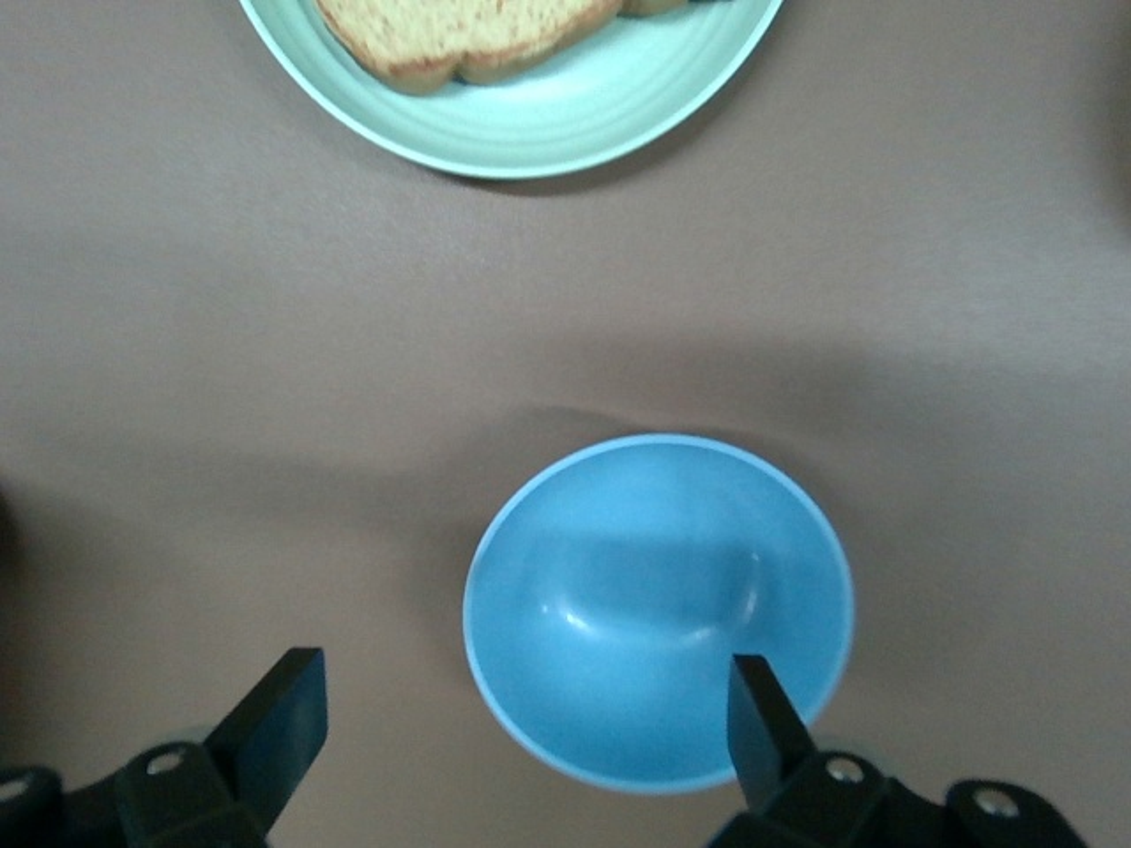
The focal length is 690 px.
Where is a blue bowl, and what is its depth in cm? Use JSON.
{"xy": [654, 557], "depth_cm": 28.6}
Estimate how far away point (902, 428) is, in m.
0.276
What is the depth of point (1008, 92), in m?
0.250
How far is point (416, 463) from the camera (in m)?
0.285
